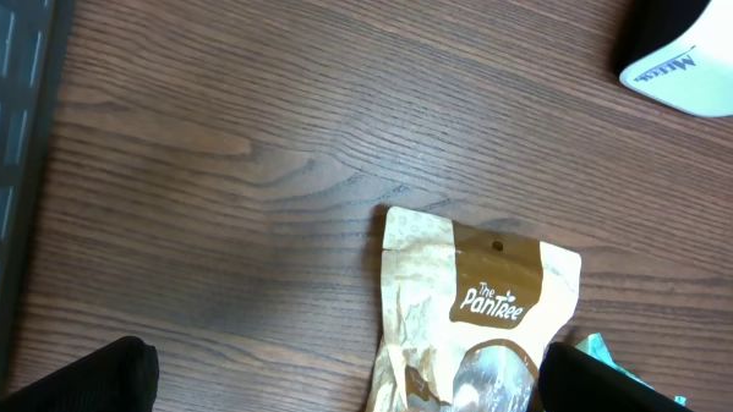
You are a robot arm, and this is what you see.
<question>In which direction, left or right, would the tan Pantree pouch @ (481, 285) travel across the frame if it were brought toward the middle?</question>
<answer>Left.</answer>
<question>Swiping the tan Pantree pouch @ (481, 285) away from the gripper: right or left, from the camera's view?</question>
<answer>Right.</answer>
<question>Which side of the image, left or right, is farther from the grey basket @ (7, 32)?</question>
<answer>Right.</answer>
